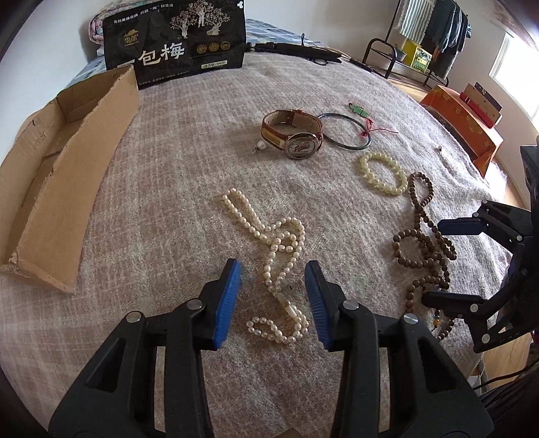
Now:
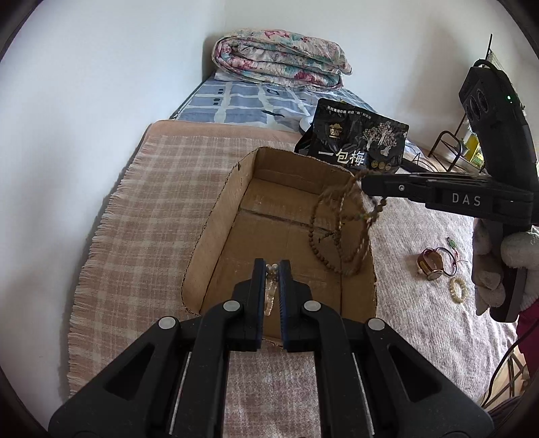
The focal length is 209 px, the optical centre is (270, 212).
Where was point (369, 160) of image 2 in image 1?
[193, 47]
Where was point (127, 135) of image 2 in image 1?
out of view
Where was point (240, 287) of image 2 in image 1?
on the gripper
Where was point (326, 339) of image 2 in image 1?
on the gripper
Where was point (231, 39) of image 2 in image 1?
[103, 14]
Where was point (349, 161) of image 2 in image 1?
[161, 58]
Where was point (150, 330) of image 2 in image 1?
on the gripper
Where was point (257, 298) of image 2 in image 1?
on the gripper
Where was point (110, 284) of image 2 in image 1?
out of view
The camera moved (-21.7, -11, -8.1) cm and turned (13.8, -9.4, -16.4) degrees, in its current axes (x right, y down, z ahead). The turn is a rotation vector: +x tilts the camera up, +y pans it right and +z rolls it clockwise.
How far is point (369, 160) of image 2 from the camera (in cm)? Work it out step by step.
Match in image 1: (193, 47)
Lens distortion: too large to triangulate
Depth by eye ~ 39.2 cm
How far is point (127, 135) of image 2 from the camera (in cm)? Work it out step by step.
Match in image 1: out of view, so can't triangulate
Depth by eye ~ 31.8 cm
